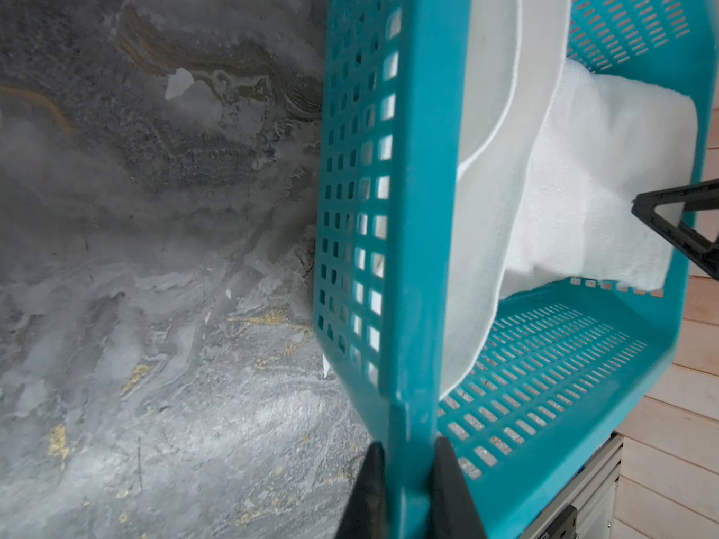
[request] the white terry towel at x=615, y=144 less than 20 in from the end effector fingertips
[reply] Yes.
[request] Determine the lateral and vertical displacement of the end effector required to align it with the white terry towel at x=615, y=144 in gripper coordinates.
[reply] Go 6.6 in right and 1.4 in up.
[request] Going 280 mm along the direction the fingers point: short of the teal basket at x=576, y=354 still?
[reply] No.
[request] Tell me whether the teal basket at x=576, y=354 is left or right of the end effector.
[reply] Right, judging by the image.
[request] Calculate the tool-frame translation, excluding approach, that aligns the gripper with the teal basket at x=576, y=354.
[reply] Move the gripper 4.6 in right and 3.1 in down.
